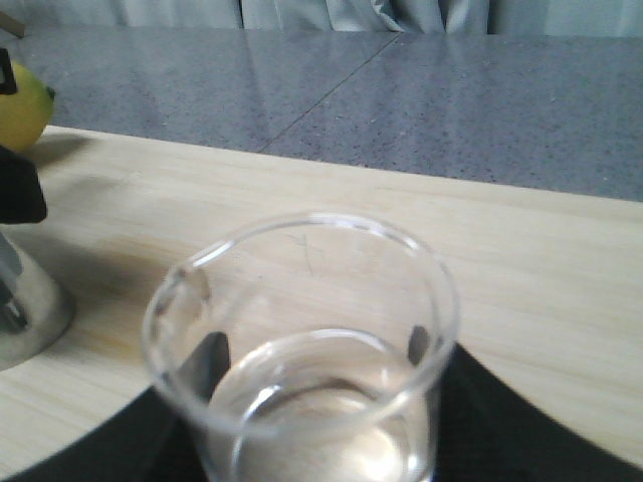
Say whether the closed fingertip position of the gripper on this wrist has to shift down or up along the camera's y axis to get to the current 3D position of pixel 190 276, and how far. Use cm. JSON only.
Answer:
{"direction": "up", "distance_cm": 2.1}

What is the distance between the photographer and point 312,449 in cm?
11.2

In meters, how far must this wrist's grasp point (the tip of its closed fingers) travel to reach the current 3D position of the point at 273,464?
0.025

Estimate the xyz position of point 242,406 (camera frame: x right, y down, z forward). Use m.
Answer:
(-0.020, 0.042, 0.118)

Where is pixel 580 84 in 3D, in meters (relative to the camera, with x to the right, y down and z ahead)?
(0.181, -0.103, 0.352)

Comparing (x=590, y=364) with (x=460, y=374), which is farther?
(x=590, y=364)

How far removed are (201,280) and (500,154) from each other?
21.0 cm

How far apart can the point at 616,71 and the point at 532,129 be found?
4.90 inches

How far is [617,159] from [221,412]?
248 millimetres

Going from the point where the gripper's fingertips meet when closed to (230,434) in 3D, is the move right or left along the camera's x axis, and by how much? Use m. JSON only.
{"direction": "left", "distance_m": 0.021}

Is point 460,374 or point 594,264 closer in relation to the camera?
point 460,374

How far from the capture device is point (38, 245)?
0.210 metres

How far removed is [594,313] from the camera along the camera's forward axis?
0.148m

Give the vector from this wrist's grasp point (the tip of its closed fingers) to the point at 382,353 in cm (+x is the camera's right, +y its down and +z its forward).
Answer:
(1.5, 0.3, 2.0)

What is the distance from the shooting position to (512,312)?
15.1 cm

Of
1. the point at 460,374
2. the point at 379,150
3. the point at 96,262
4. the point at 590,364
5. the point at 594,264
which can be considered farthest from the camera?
the point at 379,150

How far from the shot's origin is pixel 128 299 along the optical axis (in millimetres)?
174

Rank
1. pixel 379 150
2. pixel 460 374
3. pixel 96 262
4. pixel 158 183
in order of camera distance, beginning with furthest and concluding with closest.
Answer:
pixel 379 150, pixel 158 183, pixel 96 262, pixel 460 374

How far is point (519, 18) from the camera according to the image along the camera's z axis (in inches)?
19.18

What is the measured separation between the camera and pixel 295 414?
121 millimetres

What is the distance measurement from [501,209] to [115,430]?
6.52 inches

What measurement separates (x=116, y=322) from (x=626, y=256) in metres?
0.173

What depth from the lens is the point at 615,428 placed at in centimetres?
11.7

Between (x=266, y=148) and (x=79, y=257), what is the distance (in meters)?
0.143

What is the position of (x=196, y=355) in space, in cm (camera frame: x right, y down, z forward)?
(-2.5, 2.5, 9.7)

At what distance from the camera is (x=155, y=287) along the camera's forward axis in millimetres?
179

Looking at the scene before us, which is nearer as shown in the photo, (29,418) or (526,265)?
(29,418)
